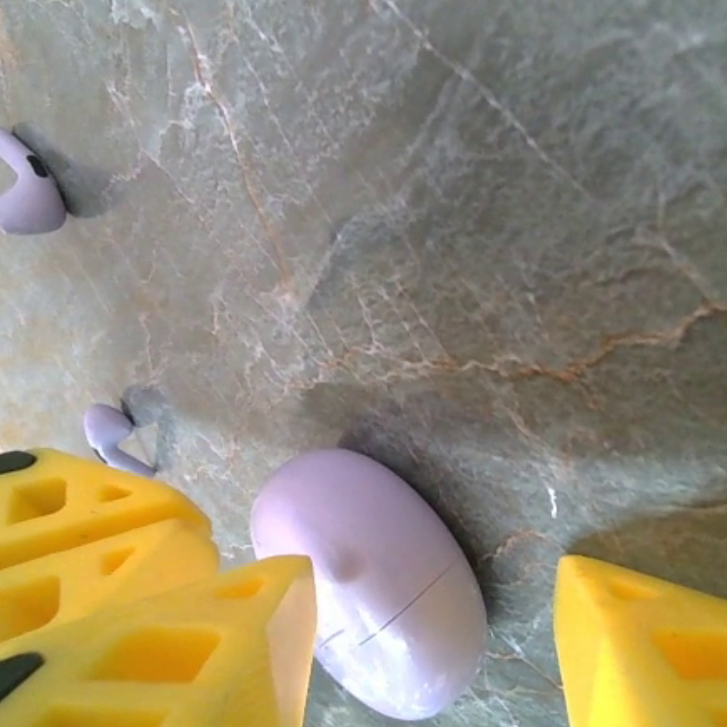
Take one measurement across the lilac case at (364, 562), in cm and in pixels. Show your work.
Physical size ≈ 4.6 cm
Endpoints: (300, 457), (450, 704)
Size in pixels = √((450 − 300)² + (704 − 457)²) = 289 px
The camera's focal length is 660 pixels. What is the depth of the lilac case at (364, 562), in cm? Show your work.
Depth = focal length × physical size ÷ size in pixels = 660 × 4.6 ÷ 289 = 10.5 cm
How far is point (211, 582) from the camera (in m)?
0.080
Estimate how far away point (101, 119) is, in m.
0.129
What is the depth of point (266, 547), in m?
0.109
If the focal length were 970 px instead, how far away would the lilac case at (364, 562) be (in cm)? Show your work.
Depth = focal length × physical size ÷ size in pixels = 970 × 4.6 ÷ 289 = 15.4 cm
